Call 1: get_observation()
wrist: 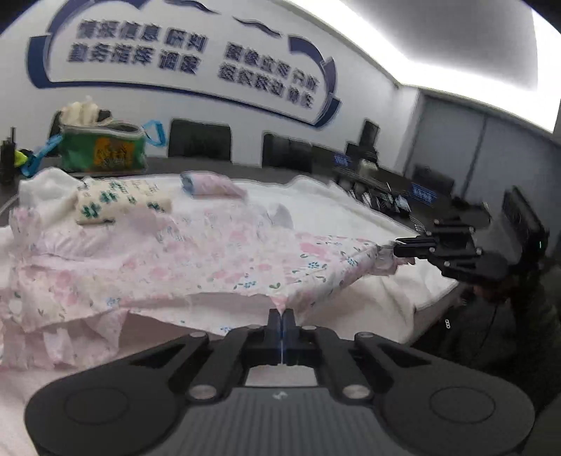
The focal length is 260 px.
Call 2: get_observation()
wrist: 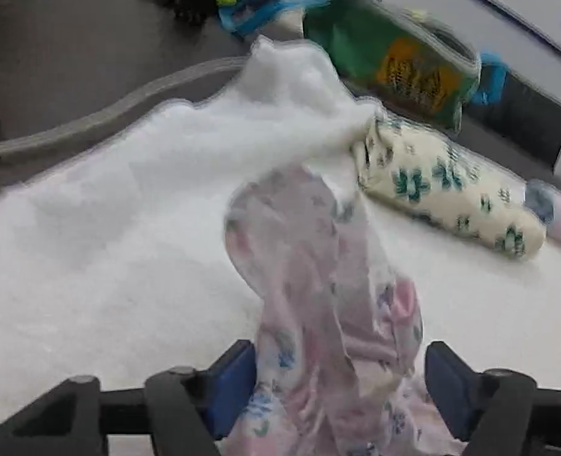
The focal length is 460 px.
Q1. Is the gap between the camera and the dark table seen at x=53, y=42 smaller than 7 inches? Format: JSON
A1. {"result": false}

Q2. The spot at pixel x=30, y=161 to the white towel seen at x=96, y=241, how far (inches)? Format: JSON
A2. {"result_in": 3.7}

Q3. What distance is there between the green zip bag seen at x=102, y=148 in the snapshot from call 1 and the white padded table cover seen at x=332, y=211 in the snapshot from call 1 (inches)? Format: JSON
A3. {"result_in": 29.6}

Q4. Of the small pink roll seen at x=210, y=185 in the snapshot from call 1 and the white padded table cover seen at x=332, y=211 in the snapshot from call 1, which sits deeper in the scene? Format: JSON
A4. {"result": "white padded table cover"}

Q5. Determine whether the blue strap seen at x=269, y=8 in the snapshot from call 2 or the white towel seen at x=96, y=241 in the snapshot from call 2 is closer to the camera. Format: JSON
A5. {"result": "white towel"}

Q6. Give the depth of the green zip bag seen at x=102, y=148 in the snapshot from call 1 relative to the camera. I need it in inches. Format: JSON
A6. {"result_in": 23.0}

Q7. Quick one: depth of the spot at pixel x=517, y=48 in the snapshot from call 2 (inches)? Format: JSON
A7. {"result_in": 93.9}

